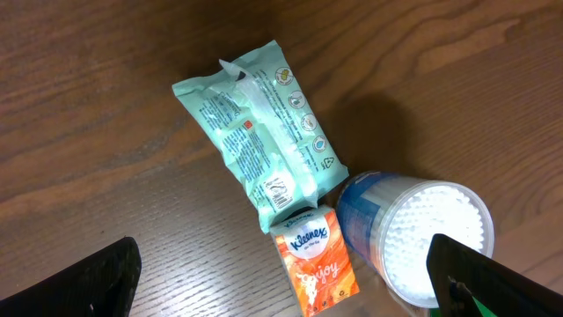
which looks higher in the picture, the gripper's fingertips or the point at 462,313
The gripper's fingertips are higher in the picture.
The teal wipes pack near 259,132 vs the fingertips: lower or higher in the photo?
The teal wipes pack near 259,132 is higher in the photo.
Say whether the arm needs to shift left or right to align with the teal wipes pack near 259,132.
Looks like left.
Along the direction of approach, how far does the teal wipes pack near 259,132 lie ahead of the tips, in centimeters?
Approximately 12.5 centimeters.
